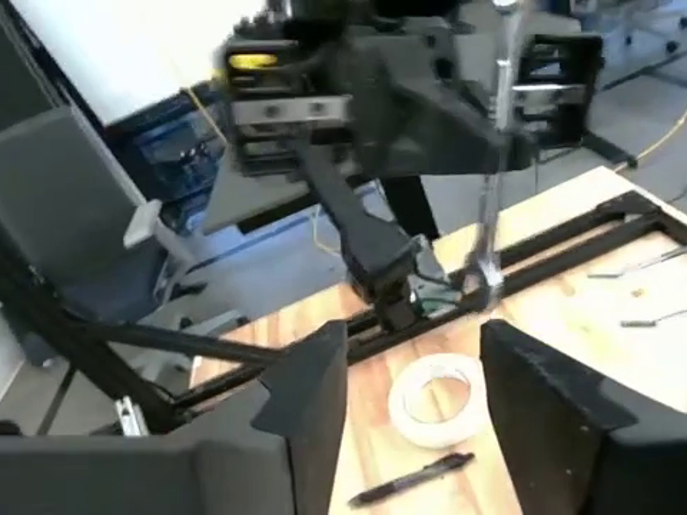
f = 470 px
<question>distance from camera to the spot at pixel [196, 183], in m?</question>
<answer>3.037 m</answer>
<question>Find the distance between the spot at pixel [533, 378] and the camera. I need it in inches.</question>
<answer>3.0 in</answer>
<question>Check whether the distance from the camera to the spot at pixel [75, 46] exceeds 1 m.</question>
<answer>Yes</answer>
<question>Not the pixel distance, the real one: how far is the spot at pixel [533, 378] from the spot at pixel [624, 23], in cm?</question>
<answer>380.7 cm</answer>
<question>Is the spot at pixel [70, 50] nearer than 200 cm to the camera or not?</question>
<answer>No</answer>
